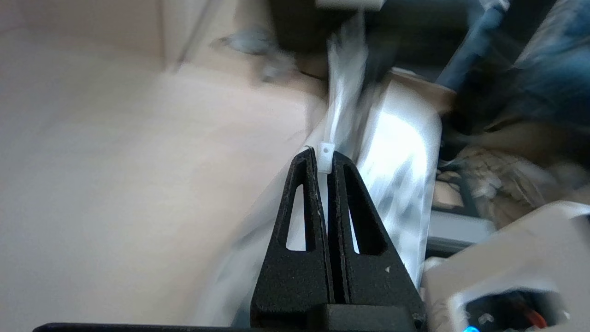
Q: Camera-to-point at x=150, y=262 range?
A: 0.215 metres
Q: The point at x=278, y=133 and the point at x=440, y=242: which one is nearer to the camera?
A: the point at x=278, y=133
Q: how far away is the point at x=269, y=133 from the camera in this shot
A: 0.328 metres
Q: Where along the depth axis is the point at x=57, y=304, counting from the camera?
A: 0.186 metres
